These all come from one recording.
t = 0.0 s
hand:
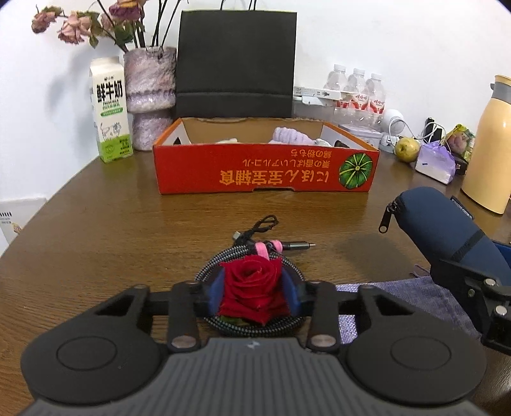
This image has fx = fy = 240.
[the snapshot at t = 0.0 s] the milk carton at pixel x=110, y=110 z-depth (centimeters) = 40
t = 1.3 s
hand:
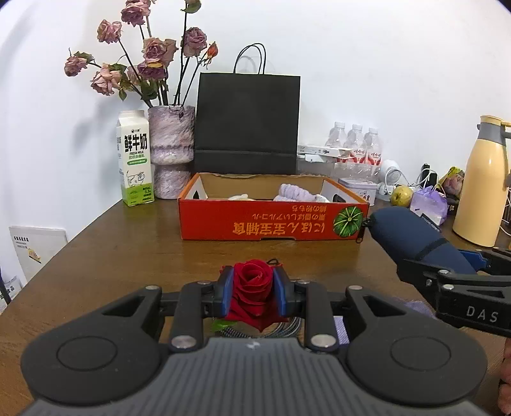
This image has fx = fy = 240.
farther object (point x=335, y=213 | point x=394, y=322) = point x=335, y=213
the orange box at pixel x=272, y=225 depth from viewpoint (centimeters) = 38
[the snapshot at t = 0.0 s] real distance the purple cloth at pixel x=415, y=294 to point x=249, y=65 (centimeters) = 49
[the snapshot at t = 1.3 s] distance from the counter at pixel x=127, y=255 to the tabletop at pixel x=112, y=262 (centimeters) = 3
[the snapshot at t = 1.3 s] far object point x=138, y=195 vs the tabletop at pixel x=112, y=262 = point x=138, y=195
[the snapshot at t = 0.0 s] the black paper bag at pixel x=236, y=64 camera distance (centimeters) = 43
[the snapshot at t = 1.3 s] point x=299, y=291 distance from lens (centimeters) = 11
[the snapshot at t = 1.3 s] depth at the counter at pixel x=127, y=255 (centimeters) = 32
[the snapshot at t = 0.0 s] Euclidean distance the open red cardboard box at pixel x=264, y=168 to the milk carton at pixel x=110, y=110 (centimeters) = 36
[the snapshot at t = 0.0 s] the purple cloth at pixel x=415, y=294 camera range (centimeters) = 17
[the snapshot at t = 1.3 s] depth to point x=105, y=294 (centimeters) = 23
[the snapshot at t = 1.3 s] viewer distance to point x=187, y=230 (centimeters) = 37
